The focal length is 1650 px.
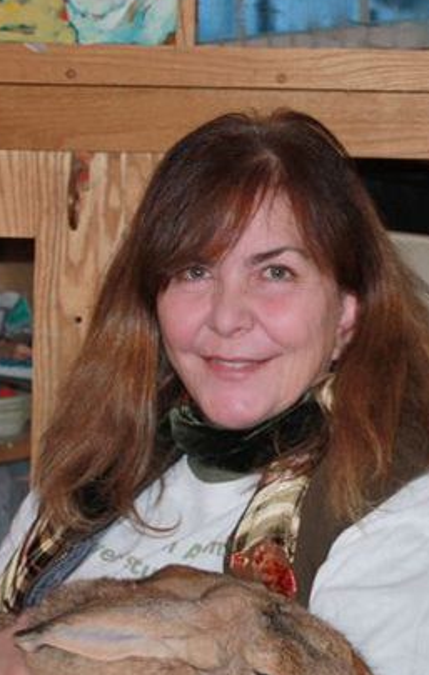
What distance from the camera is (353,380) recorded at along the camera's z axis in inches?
87.9

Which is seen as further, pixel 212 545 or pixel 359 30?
pixel 359 30

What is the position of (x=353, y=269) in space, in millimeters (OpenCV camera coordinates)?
(191, -94, 2293)

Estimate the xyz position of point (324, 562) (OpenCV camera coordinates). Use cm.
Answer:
(14, 28, 205)

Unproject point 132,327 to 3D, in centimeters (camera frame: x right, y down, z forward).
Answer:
(-12, -2, 251)

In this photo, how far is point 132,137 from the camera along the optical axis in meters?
2.82

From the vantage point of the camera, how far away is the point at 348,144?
273 cm

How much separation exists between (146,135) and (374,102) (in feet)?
1.29

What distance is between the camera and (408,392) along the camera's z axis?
224 centimetres

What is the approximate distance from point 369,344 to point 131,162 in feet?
2.46

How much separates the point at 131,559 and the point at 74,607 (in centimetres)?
23

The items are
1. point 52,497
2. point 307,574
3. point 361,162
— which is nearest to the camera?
point 307,574

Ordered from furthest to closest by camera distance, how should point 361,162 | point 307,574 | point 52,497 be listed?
point 361,162 → point 52,497 → point 307,574

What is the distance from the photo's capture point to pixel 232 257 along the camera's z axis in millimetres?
2254

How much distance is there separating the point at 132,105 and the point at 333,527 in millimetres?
1019

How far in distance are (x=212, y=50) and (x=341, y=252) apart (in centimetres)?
61

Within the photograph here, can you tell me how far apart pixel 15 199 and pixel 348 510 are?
113 centimetres

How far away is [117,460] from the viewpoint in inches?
97.4

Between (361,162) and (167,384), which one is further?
(361,162)

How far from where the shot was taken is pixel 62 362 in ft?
9.86

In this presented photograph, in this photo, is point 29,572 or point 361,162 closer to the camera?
point 29,572

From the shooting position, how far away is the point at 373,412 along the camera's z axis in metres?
2.16

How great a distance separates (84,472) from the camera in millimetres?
2489
